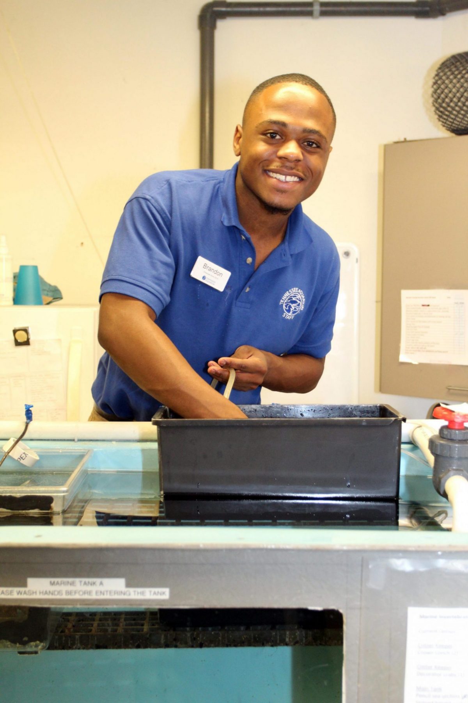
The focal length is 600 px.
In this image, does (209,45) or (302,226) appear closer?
(302,226)

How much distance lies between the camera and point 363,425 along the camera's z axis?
780 mm

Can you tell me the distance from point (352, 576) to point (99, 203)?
2394mm

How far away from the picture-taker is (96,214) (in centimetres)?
269

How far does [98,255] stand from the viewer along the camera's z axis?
106 inches

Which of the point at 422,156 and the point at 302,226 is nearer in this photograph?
the point at 302,226

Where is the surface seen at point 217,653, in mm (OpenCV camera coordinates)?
(-24, 421, 838)

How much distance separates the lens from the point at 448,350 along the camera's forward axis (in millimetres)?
2375

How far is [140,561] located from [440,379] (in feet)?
6.72

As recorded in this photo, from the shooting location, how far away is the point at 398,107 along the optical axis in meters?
2.70

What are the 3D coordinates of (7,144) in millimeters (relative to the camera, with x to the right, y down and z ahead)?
(-995, -910, 2641)

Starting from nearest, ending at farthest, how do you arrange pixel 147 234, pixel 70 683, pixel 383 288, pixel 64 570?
pixel 64 570 → pixel 70 683 → pixel 147 234 → pixel 383 288

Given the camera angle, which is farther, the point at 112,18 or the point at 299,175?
the point at 112,18

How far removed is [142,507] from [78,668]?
0.87 ft

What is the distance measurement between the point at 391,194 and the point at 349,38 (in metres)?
0.79

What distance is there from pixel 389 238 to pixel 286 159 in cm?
128

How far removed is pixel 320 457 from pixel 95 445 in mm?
420

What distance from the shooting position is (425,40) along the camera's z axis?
267 centimetres

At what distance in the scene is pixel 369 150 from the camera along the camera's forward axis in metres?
2.72

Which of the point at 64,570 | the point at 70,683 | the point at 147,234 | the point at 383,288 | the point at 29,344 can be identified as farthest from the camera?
the point at 383,288

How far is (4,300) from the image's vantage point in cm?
219

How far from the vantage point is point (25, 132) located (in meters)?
2.64

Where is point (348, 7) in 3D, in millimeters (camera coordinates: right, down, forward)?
(495, -1487, 2598)
